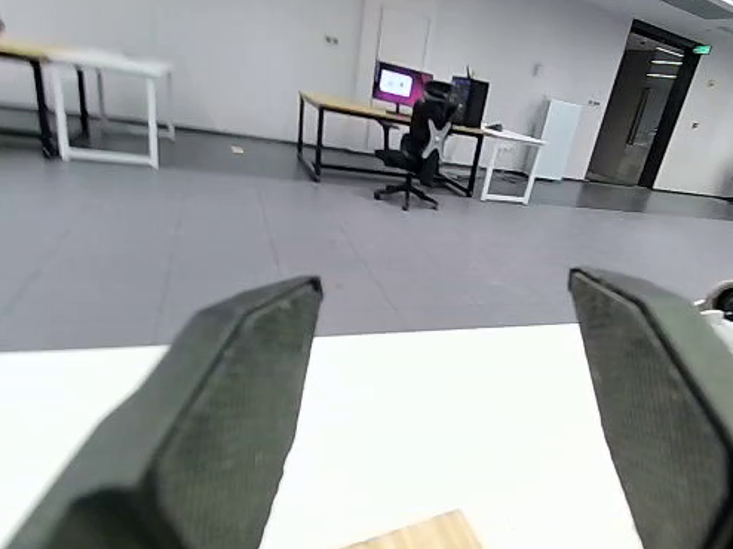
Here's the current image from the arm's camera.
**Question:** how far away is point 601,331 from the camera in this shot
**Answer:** 7.7 cm

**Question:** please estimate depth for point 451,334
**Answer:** 57.3 cm

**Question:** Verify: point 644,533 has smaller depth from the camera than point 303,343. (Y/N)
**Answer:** Y

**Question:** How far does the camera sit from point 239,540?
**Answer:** 7.0 cm

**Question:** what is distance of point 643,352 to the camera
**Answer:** 6.3 cm

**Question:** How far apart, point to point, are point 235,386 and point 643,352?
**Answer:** 6.1 cm

